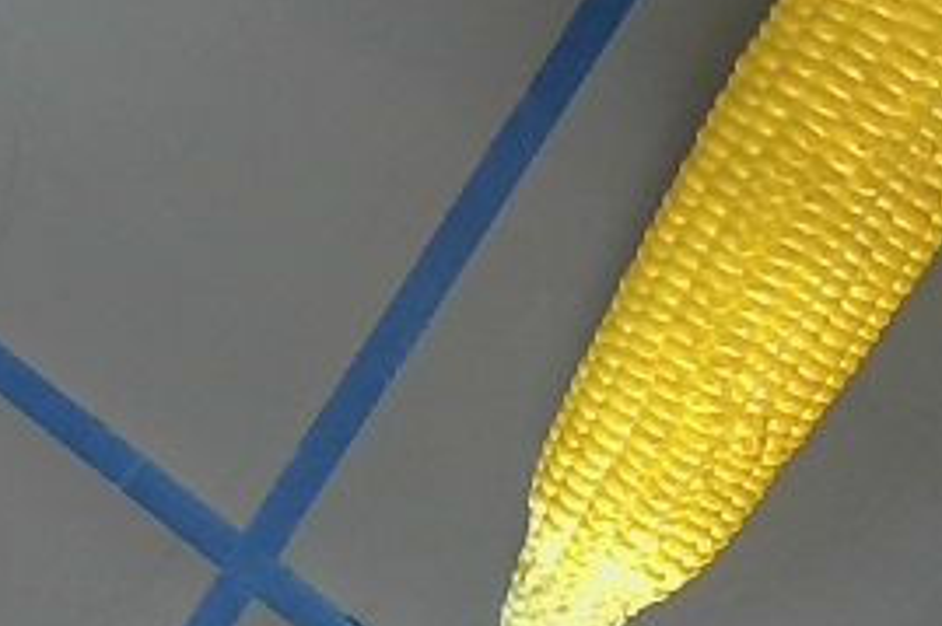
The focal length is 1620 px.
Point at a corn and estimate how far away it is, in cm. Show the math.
Pixel: (898, 64)
Endpoints: (659, 208), (873, 341)
Size in pixels = √((873 − 659)² + (341 − 208)²) = 252 px
Actual size ≈ 4.7 cm
Depth = focal length × actual size / size in pixels = 1620 × 4.7 / 252 = 30.2 cm
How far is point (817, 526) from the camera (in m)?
0.335
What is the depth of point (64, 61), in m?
0.372
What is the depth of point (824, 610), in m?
0.335
